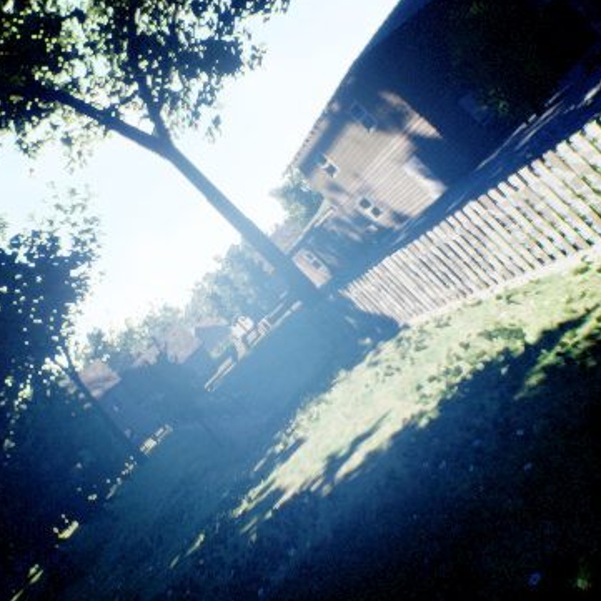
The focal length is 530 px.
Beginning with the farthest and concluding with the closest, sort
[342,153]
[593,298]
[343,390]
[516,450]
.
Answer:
[342,153], [343,390], [593,298], [516,450]

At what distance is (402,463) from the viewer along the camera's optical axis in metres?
6.19

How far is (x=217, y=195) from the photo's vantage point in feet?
66.0

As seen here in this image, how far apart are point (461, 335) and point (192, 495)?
47.4 feet

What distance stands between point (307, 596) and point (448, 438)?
6.80 ft

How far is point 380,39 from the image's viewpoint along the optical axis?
24.1 m

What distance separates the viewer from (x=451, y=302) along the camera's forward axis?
31.1ft

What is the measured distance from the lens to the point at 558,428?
4.61m

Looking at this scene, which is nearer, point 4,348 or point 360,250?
point 4,348

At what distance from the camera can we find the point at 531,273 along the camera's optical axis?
770 cm

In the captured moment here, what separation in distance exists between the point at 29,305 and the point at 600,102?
3250cm

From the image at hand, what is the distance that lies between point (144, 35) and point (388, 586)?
2032cm

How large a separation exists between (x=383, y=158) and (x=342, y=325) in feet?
53.4

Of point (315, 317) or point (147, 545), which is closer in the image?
point (147, 545)

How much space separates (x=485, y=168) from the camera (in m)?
21.0

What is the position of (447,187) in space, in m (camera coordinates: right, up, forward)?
(6.71, 5.38, 25.72)

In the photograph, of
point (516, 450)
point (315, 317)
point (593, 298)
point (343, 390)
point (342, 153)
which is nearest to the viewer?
point (516, 450)

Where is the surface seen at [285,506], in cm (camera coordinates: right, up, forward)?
(-26, -291, 788)

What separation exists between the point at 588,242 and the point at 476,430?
323cm

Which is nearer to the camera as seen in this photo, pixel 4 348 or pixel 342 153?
pixel 4 348

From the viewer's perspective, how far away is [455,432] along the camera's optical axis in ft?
19.2

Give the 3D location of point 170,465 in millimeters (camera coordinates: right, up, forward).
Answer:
(-6705, -8311, 27143)

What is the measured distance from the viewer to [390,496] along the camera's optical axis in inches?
224
